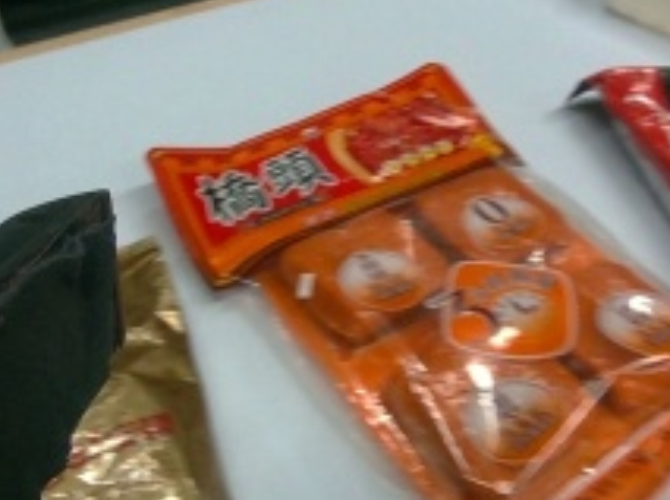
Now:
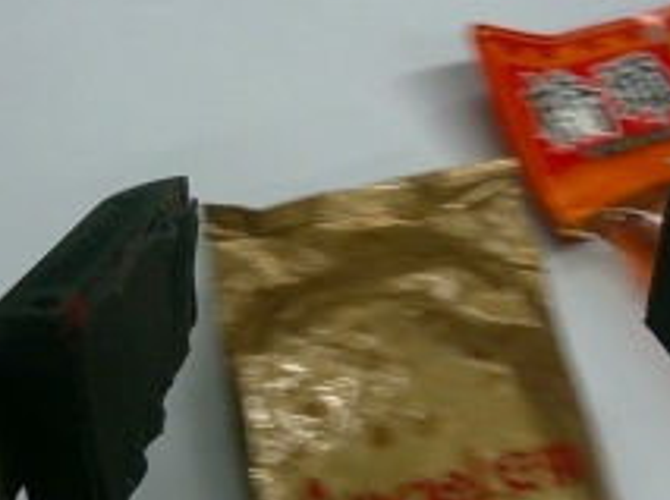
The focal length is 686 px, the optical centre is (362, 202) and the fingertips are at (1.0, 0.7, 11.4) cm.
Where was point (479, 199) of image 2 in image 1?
[139, 268]
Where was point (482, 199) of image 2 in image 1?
[141, 267]
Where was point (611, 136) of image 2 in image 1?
[264, 211]
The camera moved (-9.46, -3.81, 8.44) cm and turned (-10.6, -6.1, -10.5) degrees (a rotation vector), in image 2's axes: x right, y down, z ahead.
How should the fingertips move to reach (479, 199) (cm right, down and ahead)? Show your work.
Same point in image 1: (139, 268)
Lens distortion: small
Without the rotation = (139, 268) rotated by (10.6, 6.1, 10.5) degrees = (220, 107)
Shift in x = 220 - 479 = -259 px
Pixels from centre = 220 - 362 = -142 px
Depth = (focal length * move right - pixels from centre * move ahead) / shift = (686 * (-9.46) - (-142) * 8.44) / (-259) = (-6489.56 - (-1198.48)) / (-259) = -5291.08 / (-259) = 20.4 cm
Right of the camera = (x - centre x) * depth / focal length = (479 - 362) * 20.4 / 686 = 3.5 cm
Down from the camera = (y - centre y) * depth / focal length = (199 - 202) * 20.4 / 686 = -0.1 cm
Offset = (right, down, depth) - fingertips = (3.5, -0.1, 20.4) - (1.0, 0.7, 11.4) = (2.5, -0.8, 9.0) cm
Would the fingertips close on that exact spot? no
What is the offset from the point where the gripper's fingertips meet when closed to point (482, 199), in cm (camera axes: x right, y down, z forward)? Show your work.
Same point in image 1: (141, 267)
Lens distortion: small
Without the rotation = (141, 267) rotated by (10.6, 6.1, 10.5) degrees = (222, 106)
Shift in x = 222 - 482 = -260 px
Pixels from centre = 222 - 362 = -140 px
Depth = (focal length * move right - pixels from centre * move ahead) / shift = (686 * (-9.46) - (-140) * 8.44) / (-260) = (-6489.56 - (-1181.6)) / (-260) = -5307.96 / (-260) = 20.4 cm
Right of the camera = (x - centre x) * depth / focal length = (482 - 362) * 20.4 / 686 = 3.6 cm
Down from the camera = (y - centre y) * depth / focal length = (199 - 202) * 20.4 / 686 = -0.1 cm
Offset = (right, down, depth) - fingertips = (3.6, -0.1, 20.4) - (1.0, 0.7, 11.4) = (2.6, -0.8, 9.0) cm
Would the fingertips close on that exact spot? no
